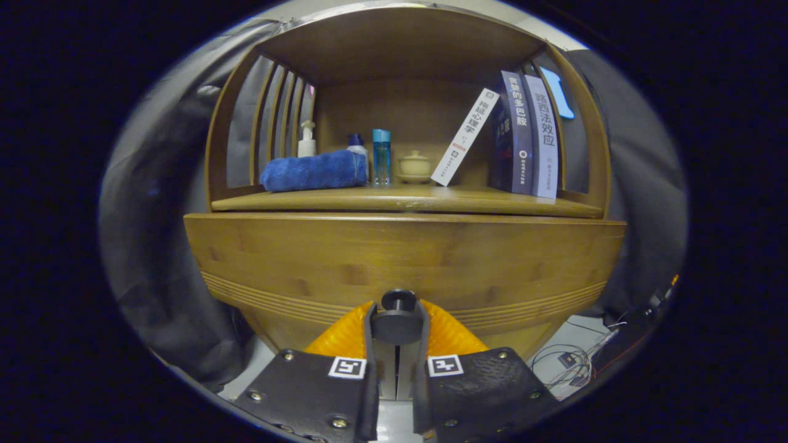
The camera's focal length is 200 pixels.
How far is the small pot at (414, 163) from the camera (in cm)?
39.4
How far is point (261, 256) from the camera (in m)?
0.155
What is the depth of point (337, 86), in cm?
41.8
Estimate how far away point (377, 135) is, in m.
0.381
